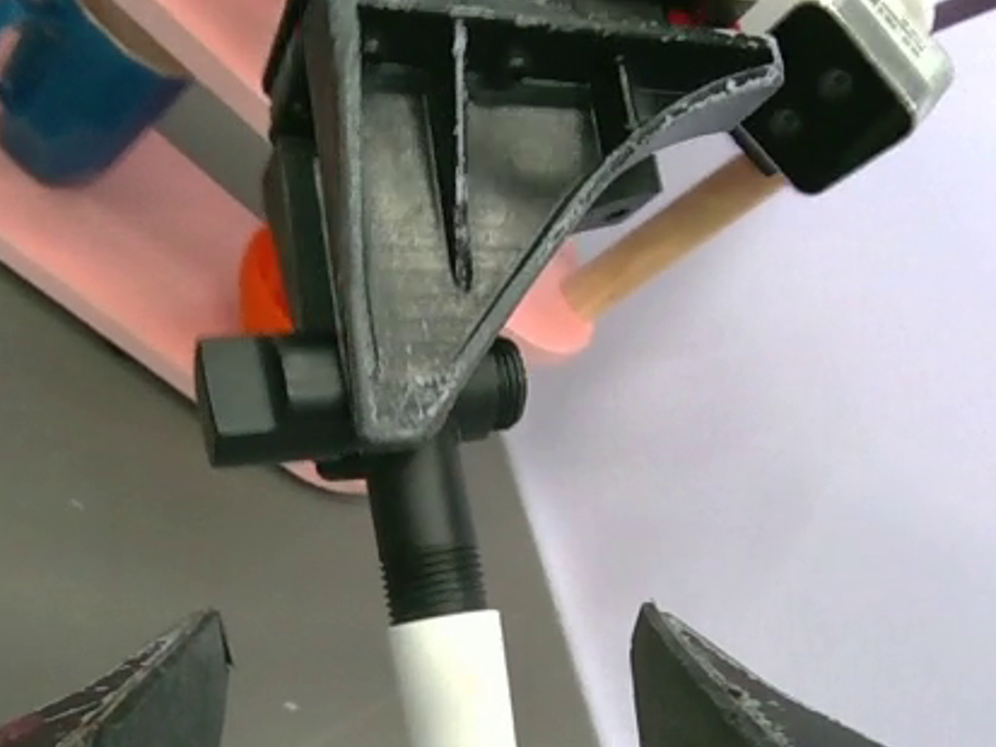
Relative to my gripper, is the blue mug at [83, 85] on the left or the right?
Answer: Left.
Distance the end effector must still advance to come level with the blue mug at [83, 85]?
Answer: 0.394 m.
